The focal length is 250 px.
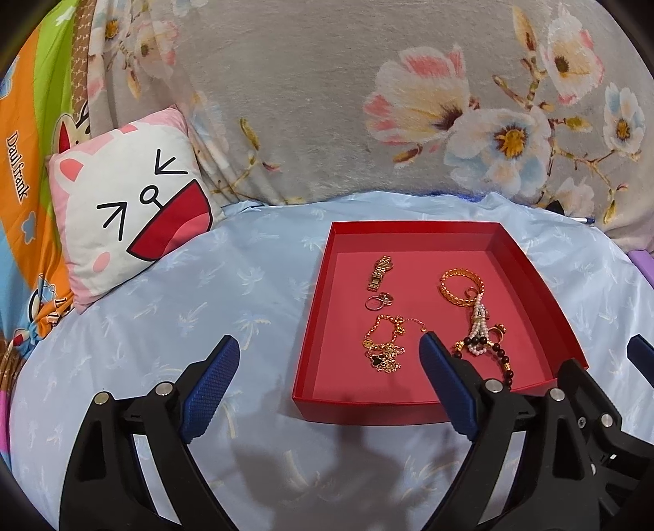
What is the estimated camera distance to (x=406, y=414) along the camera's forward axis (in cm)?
14.0

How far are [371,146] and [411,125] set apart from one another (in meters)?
0.080

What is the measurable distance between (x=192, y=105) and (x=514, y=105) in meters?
0.615

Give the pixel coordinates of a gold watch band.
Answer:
(379, 273)

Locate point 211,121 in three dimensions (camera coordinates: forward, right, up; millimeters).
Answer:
(412, -235, 292)

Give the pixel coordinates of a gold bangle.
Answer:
(459, 288)

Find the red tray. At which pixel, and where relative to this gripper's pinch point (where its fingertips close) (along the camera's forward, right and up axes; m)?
[524, 263], offset (0.098, 0.231, 0.037)

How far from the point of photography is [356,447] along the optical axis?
5.84 inches

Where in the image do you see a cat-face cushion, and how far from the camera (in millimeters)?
(127,204), 321 millimeters

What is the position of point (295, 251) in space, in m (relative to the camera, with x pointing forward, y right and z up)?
(0.356, -0.045, 0.019)

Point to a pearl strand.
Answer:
(478,331)

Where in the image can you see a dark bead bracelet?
(496,355)

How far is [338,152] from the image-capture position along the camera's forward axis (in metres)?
0.419

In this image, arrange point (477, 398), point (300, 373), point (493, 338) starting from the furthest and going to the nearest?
1. point (493, 338)
2. point (300, 373)
3. point (477, 398)

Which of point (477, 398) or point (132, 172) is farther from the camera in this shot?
point (132, 172)

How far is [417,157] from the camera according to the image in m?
0.392

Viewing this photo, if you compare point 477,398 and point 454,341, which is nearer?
point 477,398

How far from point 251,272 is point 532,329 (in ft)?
1.169

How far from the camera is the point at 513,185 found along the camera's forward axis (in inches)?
14.46

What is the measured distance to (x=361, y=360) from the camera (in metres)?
0.214

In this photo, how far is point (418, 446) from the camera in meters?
0.141

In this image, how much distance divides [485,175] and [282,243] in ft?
1.252

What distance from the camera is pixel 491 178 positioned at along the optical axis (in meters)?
0.374
